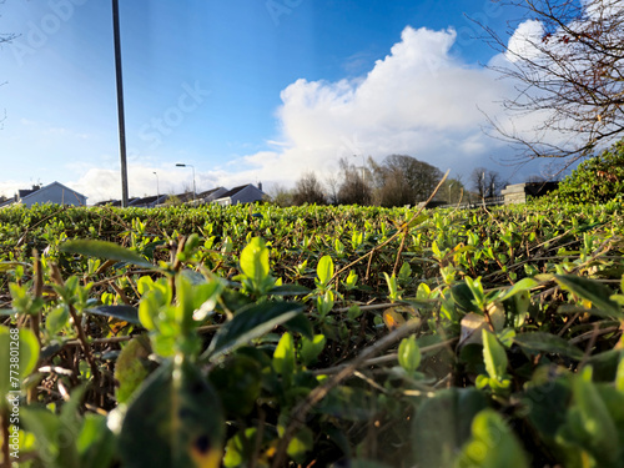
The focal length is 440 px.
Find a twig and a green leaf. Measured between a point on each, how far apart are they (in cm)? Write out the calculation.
Twig: pixel (382, 358), depth ≈ 21.4 cm
Green leaf: pixel (251, 326), depth ≈ 20.3 cm
Difference in the image plane ≈ 6.4 cm
Depth difference = 21.4 - 20.3 = 1.1 cm
Total distance = √(difference in the image plane² + depth difference²) = √(6.4² + 1.1²) = 6.5 cm
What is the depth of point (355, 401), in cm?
20.9
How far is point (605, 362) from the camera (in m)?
0.205
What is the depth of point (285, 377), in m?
0.208
